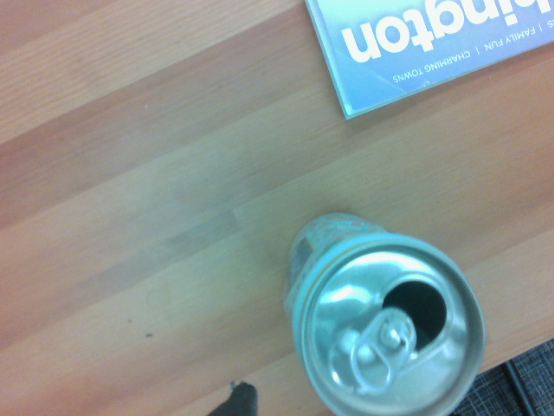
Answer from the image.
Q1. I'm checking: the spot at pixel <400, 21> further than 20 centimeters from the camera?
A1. yes

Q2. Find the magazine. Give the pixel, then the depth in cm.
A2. <416, 43>, 29 centimeters

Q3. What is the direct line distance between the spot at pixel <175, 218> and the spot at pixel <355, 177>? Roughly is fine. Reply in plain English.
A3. Approximately 10 centimeters.

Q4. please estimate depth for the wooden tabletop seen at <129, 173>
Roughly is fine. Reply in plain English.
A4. Around 29 centimeters.

